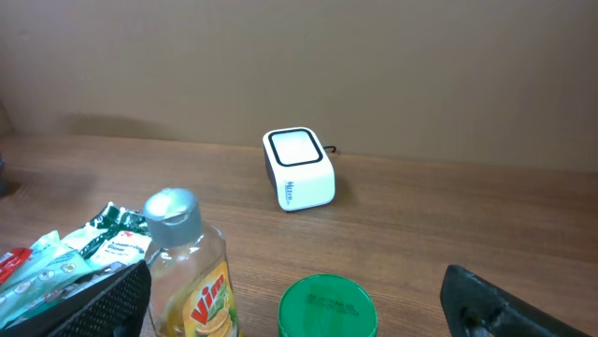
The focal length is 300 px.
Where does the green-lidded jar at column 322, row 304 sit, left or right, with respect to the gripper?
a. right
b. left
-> a
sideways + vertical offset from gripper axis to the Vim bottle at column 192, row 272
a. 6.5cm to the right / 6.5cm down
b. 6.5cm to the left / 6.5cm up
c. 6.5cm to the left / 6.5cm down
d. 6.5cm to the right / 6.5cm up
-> c
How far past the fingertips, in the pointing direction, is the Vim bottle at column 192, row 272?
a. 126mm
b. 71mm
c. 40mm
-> b
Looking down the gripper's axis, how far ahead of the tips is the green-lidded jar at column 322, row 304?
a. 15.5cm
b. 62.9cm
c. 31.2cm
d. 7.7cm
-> d
